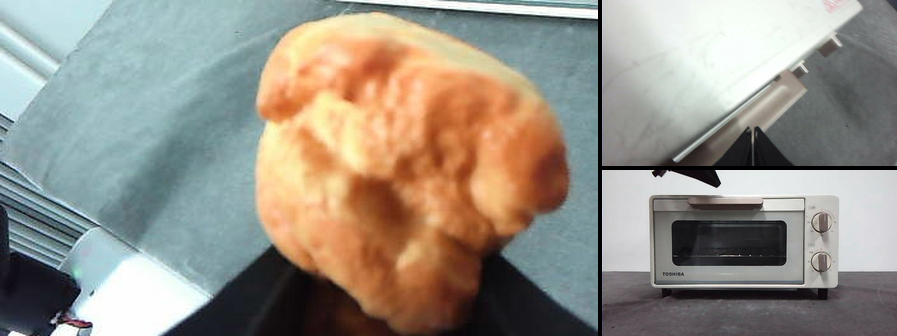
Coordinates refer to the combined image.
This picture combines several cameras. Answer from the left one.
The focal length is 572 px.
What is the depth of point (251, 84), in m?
0.60
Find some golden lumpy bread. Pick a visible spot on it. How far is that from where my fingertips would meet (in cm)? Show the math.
Where the fingertips would meet: at (381, 235), depth ≈ 12.3 cm
Golden lumpy bread: at (405, 176), depth ≈ 8.3 cm
Ahead = object depth - fingertip depth = 8.3 - 12.3 = -4.0 cm
Right of the fingertips ≈ 0.3 cm
Down from the fingertips ≈ -1.8 cm
Distance = sqrt(ahead^2 + right^2 + down^2) = sqrt((-4.0)^2 + 0.3^2 + (-1.8)^2) = 4.4 cm
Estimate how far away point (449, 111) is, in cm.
8.2
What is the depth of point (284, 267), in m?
0.10
